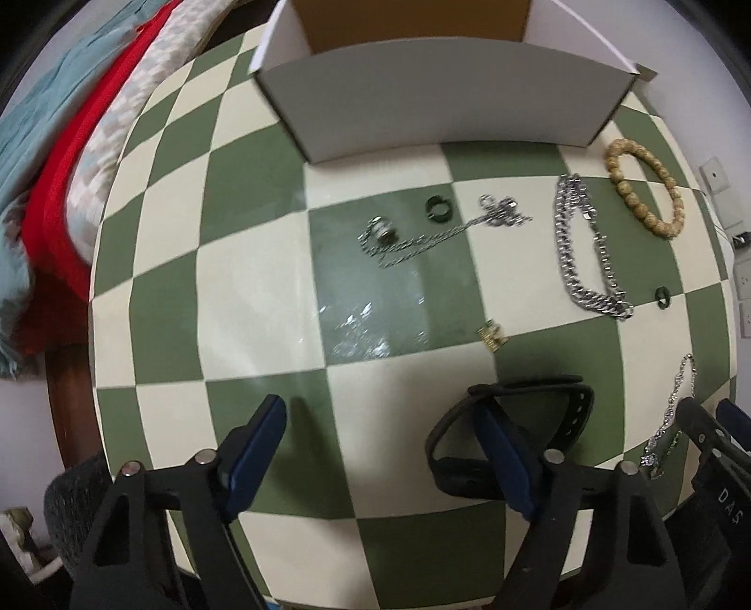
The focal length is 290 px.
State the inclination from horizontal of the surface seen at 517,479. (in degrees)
84 degrees.
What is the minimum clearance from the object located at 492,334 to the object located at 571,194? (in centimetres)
4 cm.
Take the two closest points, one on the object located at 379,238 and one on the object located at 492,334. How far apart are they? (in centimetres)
4 cm.
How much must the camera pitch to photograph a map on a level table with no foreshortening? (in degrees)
12 degrees.
